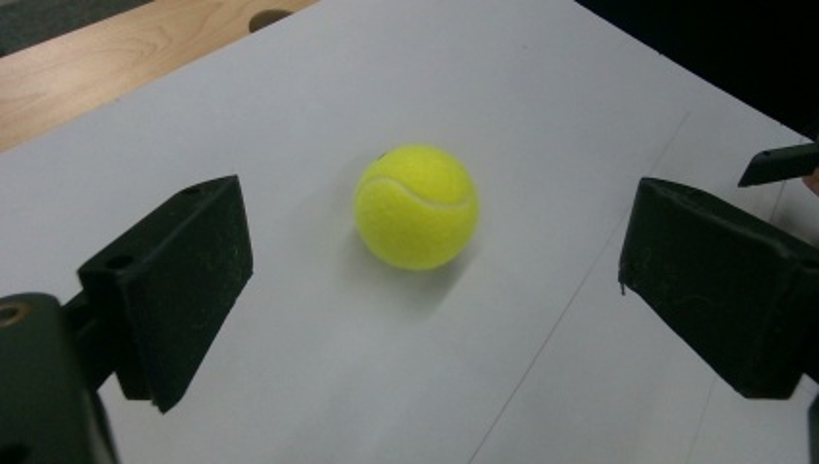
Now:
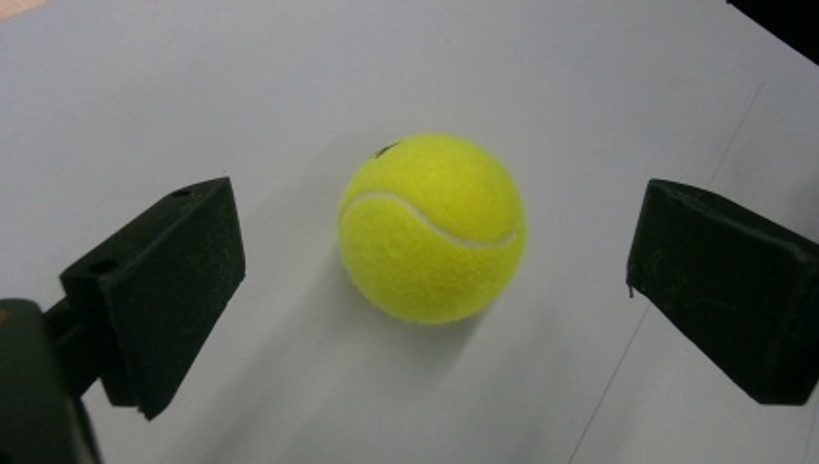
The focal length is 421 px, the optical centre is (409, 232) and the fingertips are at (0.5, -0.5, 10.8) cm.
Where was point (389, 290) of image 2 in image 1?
[387, 239]
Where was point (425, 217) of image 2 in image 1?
[407, 189]
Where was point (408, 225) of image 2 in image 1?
[397, 194]
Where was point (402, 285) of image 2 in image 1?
[395, 233]
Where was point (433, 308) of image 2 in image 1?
[416, 250]
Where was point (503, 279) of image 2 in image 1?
[462, 232]
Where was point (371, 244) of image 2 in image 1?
[374, 209]
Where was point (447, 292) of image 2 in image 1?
[423, 238]
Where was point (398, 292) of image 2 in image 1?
[393, 240]
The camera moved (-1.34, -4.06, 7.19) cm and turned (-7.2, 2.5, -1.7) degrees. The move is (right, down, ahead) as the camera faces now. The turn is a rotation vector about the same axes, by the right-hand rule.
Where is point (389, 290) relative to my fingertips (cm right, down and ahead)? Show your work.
Same point in image 1: (387, 239)
Lens distortion: small
With the camera's turn undone = (387, 239) rotated by (7.2, -2.5, 1.7) degrees = (369, 185)
Shift in y = 185 - 290 = -105 px
Pixels from centre = 185 - 232 = -47 px
Depth = (focal length · move down - pixels from centre · move ahead) / shift = (421 · (-4.06) - (-47) · 7.19) / (-105) = (-1709.26 - (-337.93)) / (-105) = -1371.33 / (-105) = 13.1 cm
Right of the camera = (x - centre x) · depth / focal length = (389 - 409) · 13.1 / 421 = -0.6 cm
Down from the camera = (y - centre y) · depth / focal length = (290 - 232) · 13.1 / 421 = 1.8 cm
From the fingertips = (right, down, depth) - fingertips = (-0.6, 1.8, 13.1) - (0.5, -0.5, 10.8) = (-1.1, 2.3, 2.3) cm
Between the fingers? no
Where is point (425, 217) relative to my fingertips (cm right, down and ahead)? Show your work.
Same point in image 1: (407, 189)
Lens distortion: small
With the camera's turn undone = (407, 189) rotated by (7.2, -2.5, 1.7) degrees = (390, 134)
Shift in y = 134 - 217 = -83 px
Pixels from centre = 134 - 232 = -98 px
Depth = (focal length · move down - pixels from centre · move ahead) / shift = (421 · (-4.06) - (-98) · 7.19) / (-83) = (-1709.26 - (-704.62)) / (-83) = -1004.64 / (-83) = 12.1 cm
Right of the camera = (x - centre x) · depth / focal length = (425 - 409) · 12.1 / 421 = 0.5 cm
Down from the camera = (y - centre y) · depth / focal length = (217 - 232) · 12.1 / 421 = -0.4 cm
From the fingertips = (right, down, depth) - fingertips = (0.5, -0.4, 12.1) - (0.5, -0.5, 10.8) = (0.0, 0.1, 1.3) cm
Between the fingers? maybe
